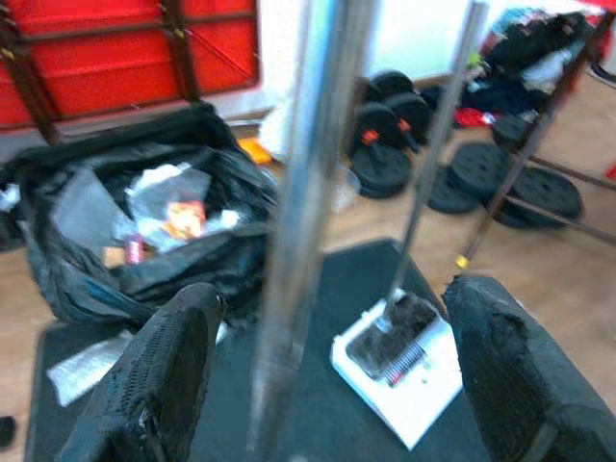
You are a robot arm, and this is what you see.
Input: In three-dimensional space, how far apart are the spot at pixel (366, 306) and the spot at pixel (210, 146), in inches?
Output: 21.4
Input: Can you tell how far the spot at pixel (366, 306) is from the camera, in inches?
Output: 36.4
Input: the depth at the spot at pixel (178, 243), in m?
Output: 0.824
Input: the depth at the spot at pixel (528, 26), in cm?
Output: 136.8
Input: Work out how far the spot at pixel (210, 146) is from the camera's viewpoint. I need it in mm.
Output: 951
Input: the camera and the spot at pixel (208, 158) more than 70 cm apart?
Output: Yes.
